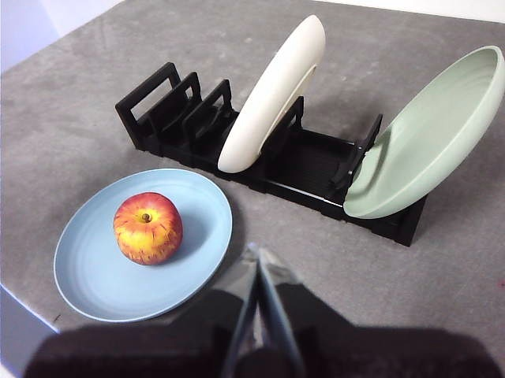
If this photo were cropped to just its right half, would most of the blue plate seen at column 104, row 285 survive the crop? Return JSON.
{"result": "no"}

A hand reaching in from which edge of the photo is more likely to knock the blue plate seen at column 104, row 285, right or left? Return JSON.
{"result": "left"}

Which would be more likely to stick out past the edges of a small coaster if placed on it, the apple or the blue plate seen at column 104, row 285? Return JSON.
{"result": "the blue plate"}

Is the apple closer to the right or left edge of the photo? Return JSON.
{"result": "left"}

